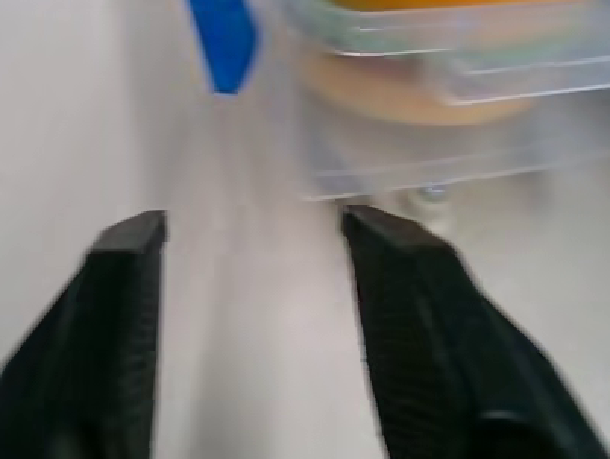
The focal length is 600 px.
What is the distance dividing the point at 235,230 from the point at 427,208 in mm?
65

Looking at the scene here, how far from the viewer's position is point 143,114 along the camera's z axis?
0.24 metres

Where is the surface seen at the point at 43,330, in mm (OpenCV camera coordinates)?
(-31, 12, 69)

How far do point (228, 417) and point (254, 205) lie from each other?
7.6 cm

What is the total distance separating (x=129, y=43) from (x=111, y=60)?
0.045 feet

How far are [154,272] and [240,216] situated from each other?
12.5 cm

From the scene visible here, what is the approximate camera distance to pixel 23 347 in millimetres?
68

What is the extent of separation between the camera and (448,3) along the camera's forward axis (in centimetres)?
15.0

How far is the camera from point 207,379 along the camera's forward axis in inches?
6.91

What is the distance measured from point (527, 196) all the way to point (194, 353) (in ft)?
0.43

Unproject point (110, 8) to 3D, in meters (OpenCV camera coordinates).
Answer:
(-0.096, -0.109, 0.278)

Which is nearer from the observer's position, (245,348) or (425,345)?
(425,345)

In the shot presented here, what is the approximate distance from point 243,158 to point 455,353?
172 mm

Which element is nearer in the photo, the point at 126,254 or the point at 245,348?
the point at 126,254

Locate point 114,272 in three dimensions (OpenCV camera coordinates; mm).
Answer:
(-24, 6, 74)

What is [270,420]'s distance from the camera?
17.0 cm

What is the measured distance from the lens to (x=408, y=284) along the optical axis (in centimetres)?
7.4

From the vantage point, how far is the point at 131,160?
22.4 cm

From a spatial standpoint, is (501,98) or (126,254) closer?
(126,254)

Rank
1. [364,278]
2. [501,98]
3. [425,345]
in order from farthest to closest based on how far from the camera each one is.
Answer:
[501,98]
[364,278]
[425,345]

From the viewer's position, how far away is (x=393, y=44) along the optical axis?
137 millimetres

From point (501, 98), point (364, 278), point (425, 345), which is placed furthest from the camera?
point (501, 98)

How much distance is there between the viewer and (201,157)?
0.747 feet
